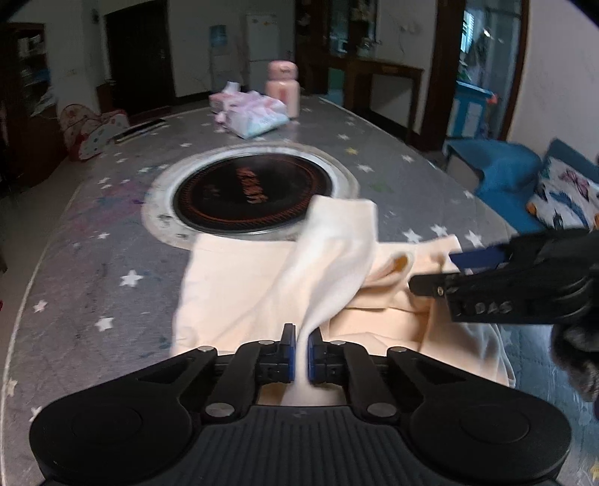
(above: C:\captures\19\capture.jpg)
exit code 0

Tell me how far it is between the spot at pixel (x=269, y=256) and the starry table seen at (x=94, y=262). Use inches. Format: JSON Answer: {"answer_in": 8.6}
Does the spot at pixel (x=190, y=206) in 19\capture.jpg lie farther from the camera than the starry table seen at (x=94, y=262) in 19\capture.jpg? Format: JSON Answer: {"answer": true}
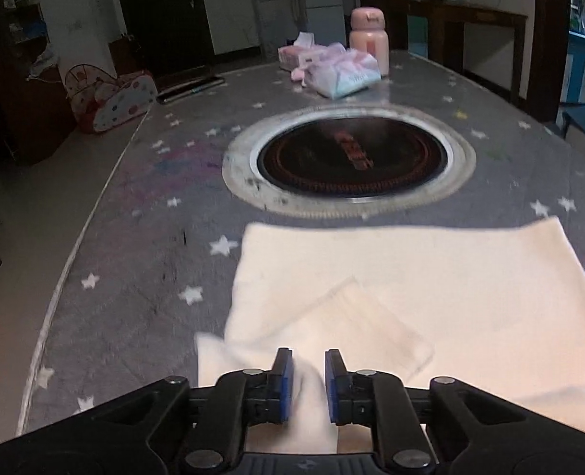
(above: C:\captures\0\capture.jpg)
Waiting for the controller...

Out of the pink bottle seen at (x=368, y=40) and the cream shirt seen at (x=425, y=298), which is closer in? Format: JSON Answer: {"answer": "cream shirt"}
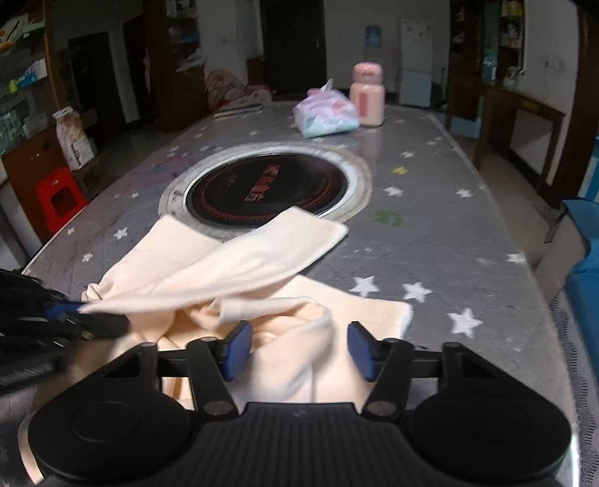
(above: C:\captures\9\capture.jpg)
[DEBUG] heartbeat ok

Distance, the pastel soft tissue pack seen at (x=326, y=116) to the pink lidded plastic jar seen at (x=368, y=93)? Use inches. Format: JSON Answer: {"answer_in": 5.1}
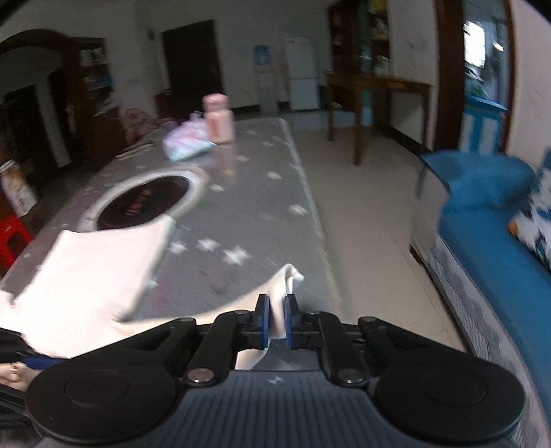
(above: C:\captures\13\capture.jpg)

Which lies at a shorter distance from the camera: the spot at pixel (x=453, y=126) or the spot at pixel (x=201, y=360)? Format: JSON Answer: {"answer": "spot at pixel (x=201, y=360)"}
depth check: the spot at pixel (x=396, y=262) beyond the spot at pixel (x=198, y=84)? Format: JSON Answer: {"answer": false}
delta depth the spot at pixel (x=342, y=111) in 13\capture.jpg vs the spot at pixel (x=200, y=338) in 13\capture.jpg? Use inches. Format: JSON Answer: {"answer_in": 141.1}
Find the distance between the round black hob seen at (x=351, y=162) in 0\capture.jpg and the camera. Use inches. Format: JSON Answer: {"answer_in": 16.1}
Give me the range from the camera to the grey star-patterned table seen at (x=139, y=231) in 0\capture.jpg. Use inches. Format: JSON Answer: {"answer_in": 14.0}
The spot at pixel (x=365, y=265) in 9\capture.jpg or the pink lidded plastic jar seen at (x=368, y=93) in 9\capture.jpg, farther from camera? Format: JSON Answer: {"answer": "pink lidded plastic jar seen at (x=368, y=93) in 9\\capture.jpg"}
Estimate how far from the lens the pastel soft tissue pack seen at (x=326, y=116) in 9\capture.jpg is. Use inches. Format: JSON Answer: {"answer_in": 19.5}
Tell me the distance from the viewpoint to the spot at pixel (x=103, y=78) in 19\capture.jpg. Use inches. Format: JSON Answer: {"answer_in": 103.4}
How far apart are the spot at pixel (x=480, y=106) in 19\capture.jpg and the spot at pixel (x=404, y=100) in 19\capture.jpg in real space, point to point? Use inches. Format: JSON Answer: {"answer_in": 43.7}
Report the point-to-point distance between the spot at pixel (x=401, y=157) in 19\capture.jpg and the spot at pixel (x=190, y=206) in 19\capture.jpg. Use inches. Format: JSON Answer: {"answer_in": 14.9}
